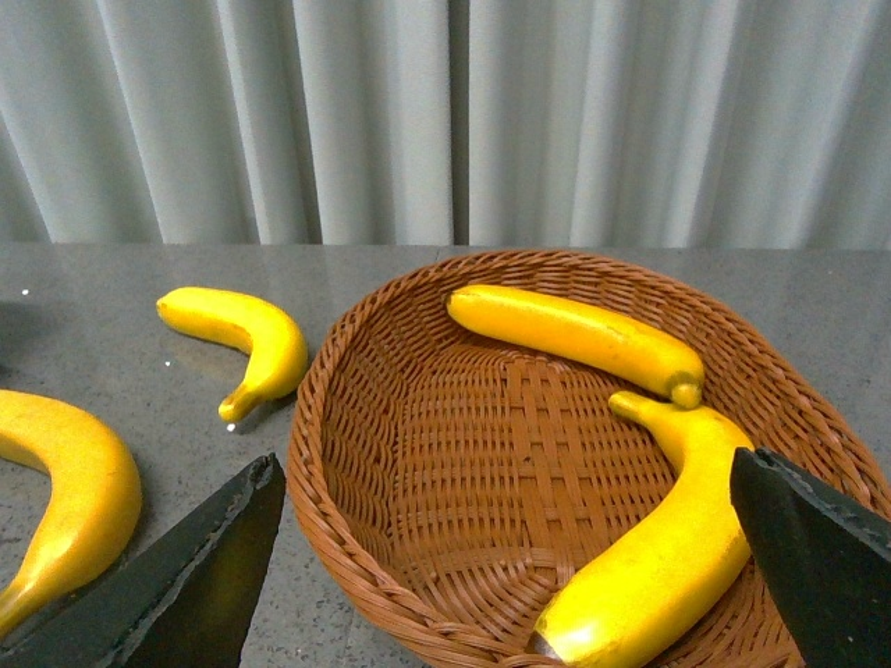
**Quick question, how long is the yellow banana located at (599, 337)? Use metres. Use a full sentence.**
Tip to tip, the yellow banana located at (599, 337) measures about 0.181 m.

